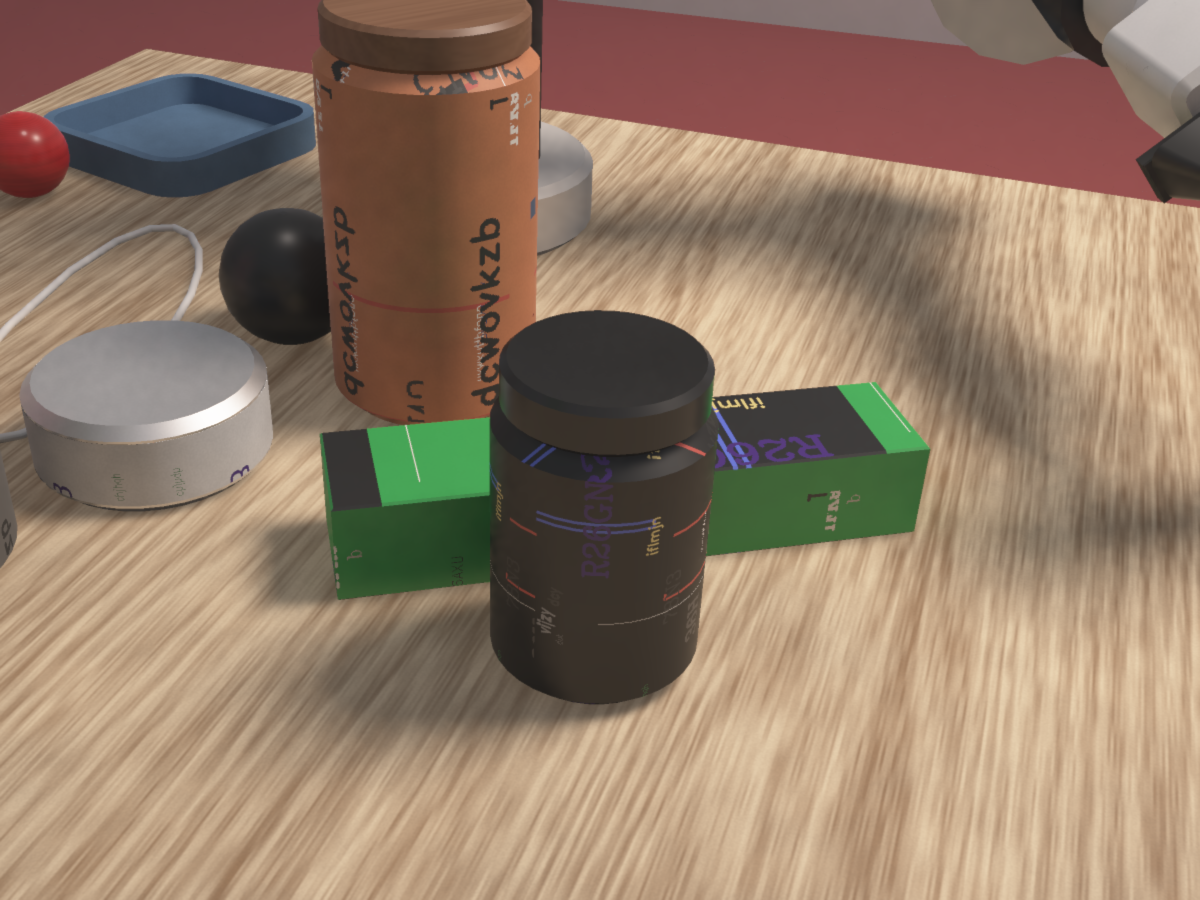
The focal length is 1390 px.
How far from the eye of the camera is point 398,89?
0.463 m

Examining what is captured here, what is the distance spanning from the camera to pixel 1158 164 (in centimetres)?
50.1

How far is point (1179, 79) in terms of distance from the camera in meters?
0.497

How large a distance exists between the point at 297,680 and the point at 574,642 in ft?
0.287

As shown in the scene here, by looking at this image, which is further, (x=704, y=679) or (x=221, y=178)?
(x=221, y=178)

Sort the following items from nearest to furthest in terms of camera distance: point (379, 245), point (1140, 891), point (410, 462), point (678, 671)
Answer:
point (1140, 891), point (678, 671), point (410, 462), point (379, 245)

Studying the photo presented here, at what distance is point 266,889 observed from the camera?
0.351 meters

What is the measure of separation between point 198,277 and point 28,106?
0.275 m

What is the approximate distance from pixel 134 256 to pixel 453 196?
243 mm

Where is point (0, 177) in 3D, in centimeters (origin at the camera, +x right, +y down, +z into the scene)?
(-29.6, -13.5, 68.8)

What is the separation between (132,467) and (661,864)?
229 millimetres

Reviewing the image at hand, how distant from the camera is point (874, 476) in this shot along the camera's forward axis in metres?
0.474

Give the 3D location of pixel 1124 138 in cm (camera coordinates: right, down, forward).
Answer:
(101.9, -60.5, 270.7)

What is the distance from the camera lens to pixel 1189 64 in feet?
1.635

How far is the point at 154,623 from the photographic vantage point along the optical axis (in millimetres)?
435

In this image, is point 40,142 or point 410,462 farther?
point 40,142

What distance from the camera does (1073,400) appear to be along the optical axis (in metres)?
0.578
